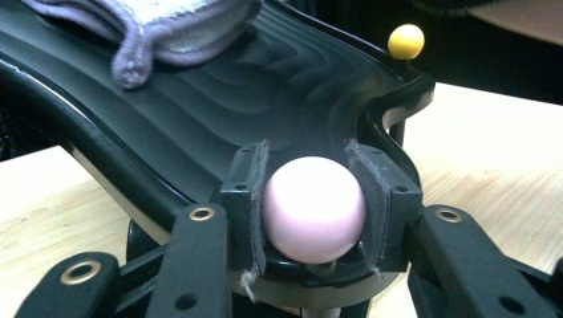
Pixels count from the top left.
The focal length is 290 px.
Operator: How wide does the pink ball measure?
Robot: 30mm.
Operator: How much distance separates the camera from the pink ball?
Robot: 81mm.
